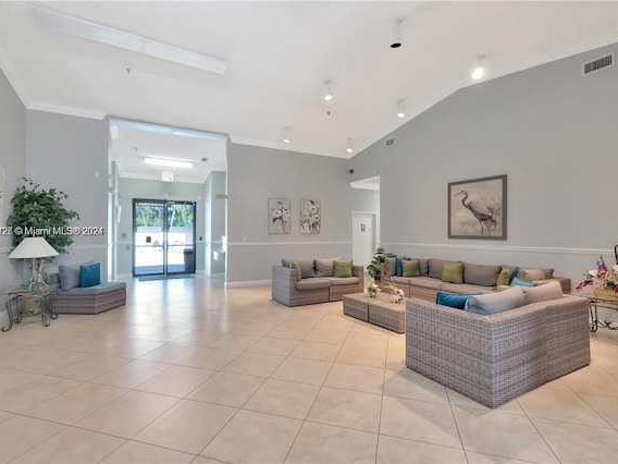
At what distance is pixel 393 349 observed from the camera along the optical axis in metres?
3.63

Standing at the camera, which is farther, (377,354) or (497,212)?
(497,212)

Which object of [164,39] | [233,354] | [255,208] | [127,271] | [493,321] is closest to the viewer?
[493,321]

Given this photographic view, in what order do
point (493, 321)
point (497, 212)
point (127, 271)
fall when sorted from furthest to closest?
point (127, 271)
point (497, 212)
point (493, 321)

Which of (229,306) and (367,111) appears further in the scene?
(367,111)

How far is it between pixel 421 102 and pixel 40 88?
7.02m

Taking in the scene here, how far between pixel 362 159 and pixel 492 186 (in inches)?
151

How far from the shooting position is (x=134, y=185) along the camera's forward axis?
9876 mm

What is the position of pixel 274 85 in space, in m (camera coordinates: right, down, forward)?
(-0.61, -2.60, 5.57)

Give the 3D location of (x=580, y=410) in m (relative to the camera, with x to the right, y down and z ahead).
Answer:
(2.07, 1.36, 2.38)

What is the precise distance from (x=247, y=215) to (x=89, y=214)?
3.24 metres

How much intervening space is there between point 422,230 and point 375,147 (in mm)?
2686

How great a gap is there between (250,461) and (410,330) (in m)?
1.86

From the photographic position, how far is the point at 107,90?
5.46m

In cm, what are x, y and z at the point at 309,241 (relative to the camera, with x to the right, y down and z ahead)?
(2, 26, 870)

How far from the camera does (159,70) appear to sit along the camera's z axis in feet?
16.2

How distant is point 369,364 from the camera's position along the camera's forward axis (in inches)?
126

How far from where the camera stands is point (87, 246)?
6.12 m

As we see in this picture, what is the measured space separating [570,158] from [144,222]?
1057 centimetres

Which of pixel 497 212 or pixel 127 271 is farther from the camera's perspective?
pixel 127 271

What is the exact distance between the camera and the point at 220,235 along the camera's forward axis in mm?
9888

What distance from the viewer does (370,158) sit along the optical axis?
8457 mm

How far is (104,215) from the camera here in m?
6.32
